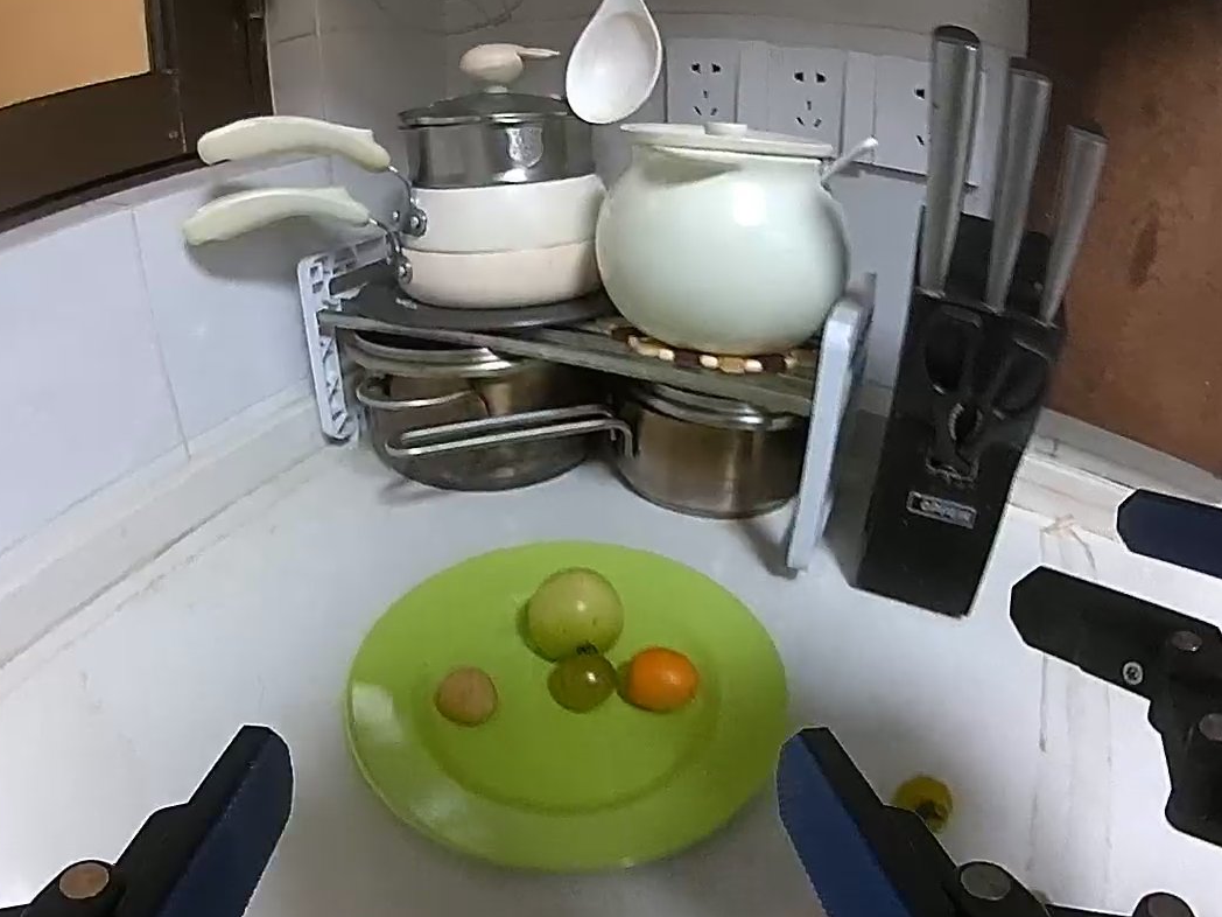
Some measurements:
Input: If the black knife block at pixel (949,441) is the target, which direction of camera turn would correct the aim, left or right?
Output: right
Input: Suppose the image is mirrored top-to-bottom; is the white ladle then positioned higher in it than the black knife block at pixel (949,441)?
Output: no
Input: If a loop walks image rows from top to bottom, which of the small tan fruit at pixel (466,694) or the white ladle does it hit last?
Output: the small tan fruit
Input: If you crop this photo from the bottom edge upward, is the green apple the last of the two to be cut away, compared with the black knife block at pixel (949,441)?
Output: no
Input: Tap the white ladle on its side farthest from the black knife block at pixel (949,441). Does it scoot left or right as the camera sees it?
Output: right
